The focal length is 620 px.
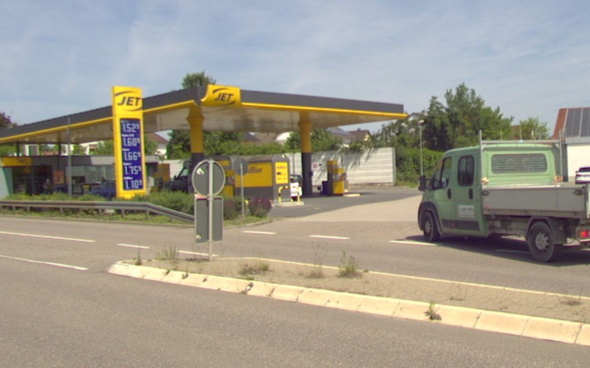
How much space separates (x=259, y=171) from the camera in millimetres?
33160

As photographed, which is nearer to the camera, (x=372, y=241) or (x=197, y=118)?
(x=372, y=241)

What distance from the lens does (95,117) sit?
1562 inches

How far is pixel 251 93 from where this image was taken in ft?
111

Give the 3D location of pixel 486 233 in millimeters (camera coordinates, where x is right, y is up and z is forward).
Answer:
(3836, -960, 12039)

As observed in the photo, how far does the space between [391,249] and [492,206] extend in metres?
2.55

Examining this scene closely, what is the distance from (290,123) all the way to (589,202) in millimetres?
33356

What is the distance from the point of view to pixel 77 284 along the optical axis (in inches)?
400

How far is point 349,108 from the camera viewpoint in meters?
38.9

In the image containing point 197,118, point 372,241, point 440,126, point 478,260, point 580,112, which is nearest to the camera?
point 478,260

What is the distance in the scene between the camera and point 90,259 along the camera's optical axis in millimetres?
13980

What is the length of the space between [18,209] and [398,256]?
27.8 meters

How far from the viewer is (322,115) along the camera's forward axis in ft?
123

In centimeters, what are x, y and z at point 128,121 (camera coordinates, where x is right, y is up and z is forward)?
(-790, 295, 3167)

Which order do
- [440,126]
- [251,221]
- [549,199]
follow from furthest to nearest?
[440,126]
[251,221]
[549,199]

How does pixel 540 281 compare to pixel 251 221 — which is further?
pixel 251 221

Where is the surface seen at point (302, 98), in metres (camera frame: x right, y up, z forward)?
(0.55, 4.81, 36.15)

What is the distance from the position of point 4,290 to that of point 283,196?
76.8ft

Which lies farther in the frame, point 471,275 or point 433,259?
point 433,259

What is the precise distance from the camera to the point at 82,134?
44.5 m

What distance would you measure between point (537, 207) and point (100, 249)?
10778 millimetres

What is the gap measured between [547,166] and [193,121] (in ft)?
93.1

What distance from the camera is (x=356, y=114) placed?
38.8 metres
